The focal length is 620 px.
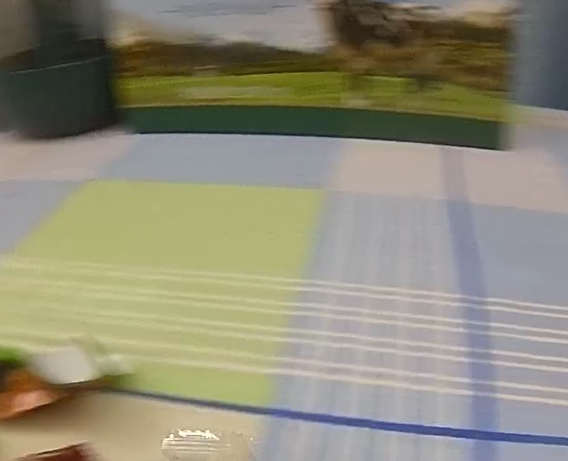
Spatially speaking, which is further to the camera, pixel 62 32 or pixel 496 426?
pixel 62 32

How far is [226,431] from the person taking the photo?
195mm

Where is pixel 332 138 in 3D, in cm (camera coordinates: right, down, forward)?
(3.4, -6.4, 43.6)

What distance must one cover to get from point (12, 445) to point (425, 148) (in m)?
0.321

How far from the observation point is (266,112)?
438 mm

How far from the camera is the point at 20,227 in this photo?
332mm

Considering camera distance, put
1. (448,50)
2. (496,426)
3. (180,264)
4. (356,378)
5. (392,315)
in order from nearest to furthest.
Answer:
1. (496,426)
2. (356,378)
3. (392,315)
4. (180,264)
5. (448,50)

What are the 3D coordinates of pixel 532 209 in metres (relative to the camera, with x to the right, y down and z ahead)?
(0.139, -0.017, 0.336)

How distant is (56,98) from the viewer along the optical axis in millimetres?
452

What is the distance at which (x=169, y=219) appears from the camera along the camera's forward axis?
32.8cm

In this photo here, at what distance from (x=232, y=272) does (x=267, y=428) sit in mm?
97

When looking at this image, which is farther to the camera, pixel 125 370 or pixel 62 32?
pixel 62 32

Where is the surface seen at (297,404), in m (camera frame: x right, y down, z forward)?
(0.005, 0.058, 0.205)

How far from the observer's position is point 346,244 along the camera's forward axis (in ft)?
0.986

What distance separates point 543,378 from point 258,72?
289 mm

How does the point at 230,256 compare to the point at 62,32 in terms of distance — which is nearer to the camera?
the point at 230,256

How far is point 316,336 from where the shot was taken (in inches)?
9.33

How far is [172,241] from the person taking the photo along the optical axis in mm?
307

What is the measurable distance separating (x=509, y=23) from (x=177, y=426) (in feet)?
1.073

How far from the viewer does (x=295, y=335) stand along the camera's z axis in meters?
0.239

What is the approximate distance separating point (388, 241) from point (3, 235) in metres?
0.205

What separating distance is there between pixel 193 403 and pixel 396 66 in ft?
0.929

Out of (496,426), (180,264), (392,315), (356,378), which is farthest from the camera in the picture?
(180,264)
